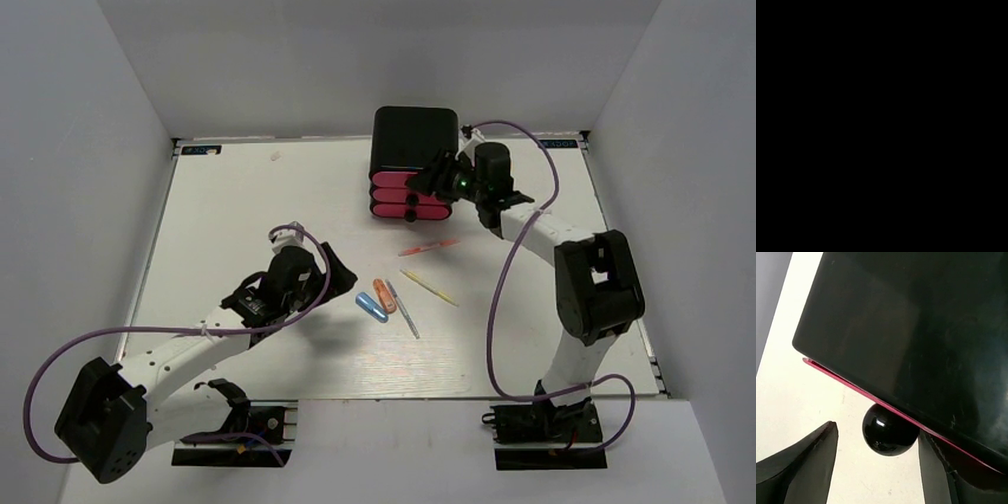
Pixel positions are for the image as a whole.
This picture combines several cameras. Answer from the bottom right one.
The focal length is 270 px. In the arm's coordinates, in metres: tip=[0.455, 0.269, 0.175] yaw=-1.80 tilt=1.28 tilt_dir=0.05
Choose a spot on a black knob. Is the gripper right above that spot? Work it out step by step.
Black knob: pixel (889, 429)
Spot straight below the gripper: (877, 428)
Error right in the picture: about 0.016 m
Error up in the picture: about -0.003 m
Picture right, in the arm's axes = (cos(yaw), sin(yaw)) = (cos(-1.80), sin(-1.80)) = (-0.227, -0.974)
Picture up, in the arm's axes = (-sin(yaw), cos(yaw)) = (0.974, -0.227)
Move = error right * picture right + error up * picture up = 0.016 * (-0.227, -0.974) + (-0.003) * (0.974, -0.227) = (-0.007, -0.015) m
Goal = tip + move = (0.455, 0.269) + (-0.007, -0.015) = (0.448, 0.254) m
Distance to move = sqrt((-0.007)^2 + (-0.015)^2) = 0.017 m
Lined up (within 0.02 m)? 0.017 < 0.02, so yes
